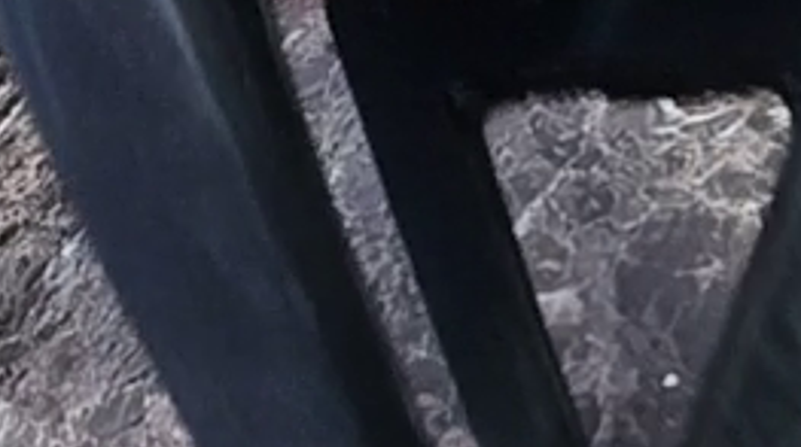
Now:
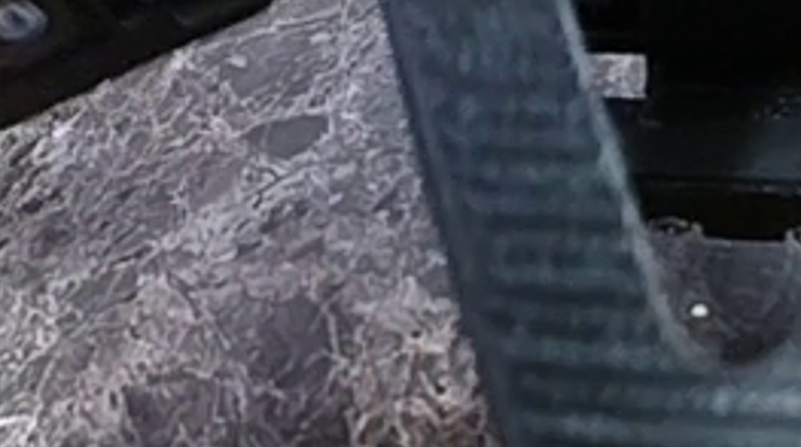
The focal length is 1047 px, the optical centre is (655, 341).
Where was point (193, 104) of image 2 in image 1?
hidden
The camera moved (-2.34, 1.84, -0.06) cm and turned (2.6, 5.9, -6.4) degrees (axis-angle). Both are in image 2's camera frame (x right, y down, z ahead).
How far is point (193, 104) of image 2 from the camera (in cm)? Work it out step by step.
In image 1: hidden, so can't triangulate
Depth ≈ 20.9 cm
